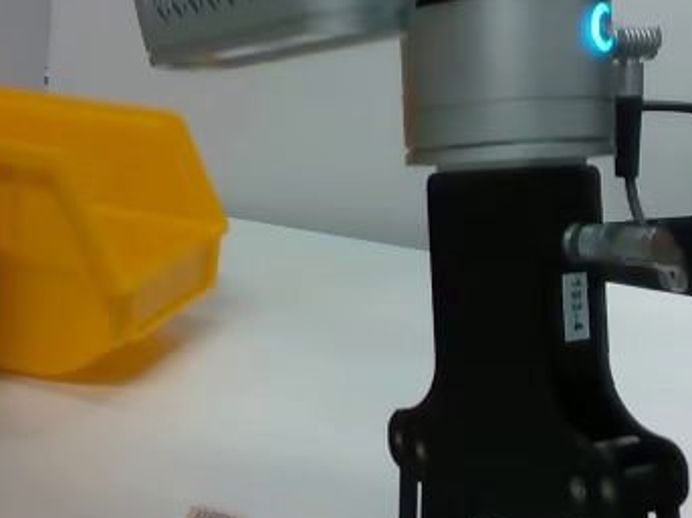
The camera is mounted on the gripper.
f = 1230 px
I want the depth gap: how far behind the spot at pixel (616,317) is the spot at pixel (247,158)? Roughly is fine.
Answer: 16cm.
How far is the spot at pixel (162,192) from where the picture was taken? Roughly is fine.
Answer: 68cm.
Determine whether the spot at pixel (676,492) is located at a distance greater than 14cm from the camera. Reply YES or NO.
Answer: YES.
